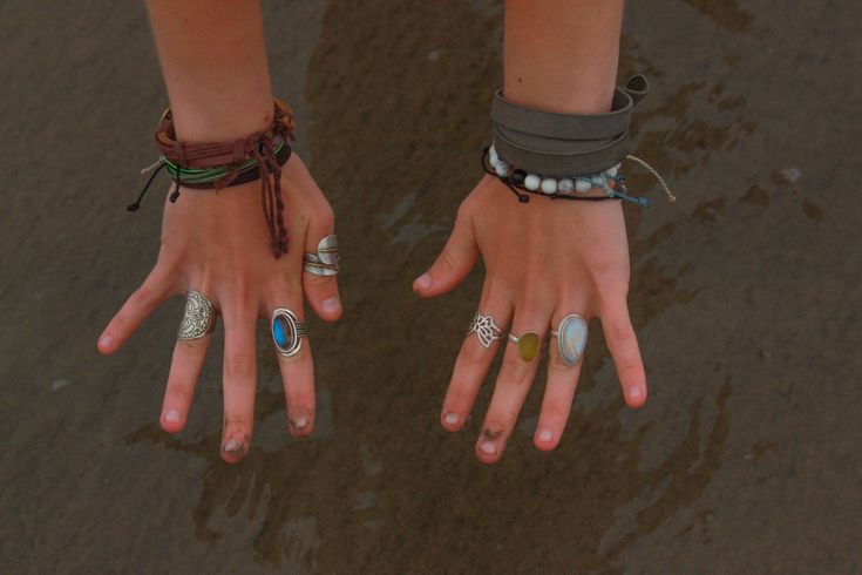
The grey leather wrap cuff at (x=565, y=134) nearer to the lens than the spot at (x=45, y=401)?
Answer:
yes
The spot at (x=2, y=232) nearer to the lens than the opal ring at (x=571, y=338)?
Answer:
no
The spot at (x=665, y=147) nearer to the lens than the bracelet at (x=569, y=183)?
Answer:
no
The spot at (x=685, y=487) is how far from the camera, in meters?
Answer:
0.702 m
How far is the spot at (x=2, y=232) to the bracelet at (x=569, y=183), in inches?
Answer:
14.0 in
